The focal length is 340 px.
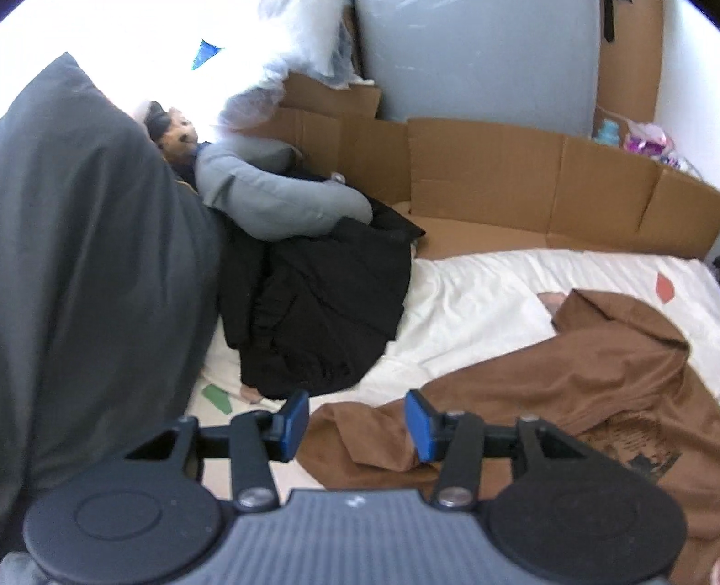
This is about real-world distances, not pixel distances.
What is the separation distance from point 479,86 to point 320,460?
63.8 centimetres

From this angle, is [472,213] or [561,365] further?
[472,213]

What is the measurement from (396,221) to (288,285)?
26.3 centimetres

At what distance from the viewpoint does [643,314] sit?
0.431 metres

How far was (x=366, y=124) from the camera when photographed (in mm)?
582

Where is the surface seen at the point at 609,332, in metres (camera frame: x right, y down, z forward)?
(0.389, 0.055, 0.422)

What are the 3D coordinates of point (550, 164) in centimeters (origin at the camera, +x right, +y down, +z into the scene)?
(36.1, -25.0, 54.1)

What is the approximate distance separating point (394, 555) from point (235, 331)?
0.423 meters

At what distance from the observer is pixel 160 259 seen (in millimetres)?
372

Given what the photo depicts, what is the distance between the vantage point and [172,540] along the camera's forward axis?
3.9 centimetres

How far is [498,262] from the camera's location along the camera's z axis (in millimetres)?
551

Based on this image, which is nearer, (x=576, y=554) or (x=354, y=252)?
(x=576, y=554)

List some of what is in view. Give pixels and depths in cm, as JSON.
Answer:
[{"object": "black garment", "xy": [323, 311], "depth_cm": 44.2}, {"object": "cream bed sheet", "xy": [478, 297], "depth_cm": 50.4}, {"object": "dark grey pillow", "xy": [85, 279], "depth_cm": 27.9}, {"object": "grey neck pillow", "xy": [277, 201], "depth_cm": 43.4}, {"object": "brown printed T-shirt", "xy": [565, 389], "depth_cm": 36.5}]

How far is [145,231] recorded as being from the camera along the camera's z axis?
355mm

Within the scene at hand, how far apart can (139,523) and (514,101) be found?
69.4cm

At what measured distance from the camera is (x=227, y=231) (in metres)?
0.462

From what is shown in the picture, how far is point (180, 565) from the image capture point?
3.4 centimetres
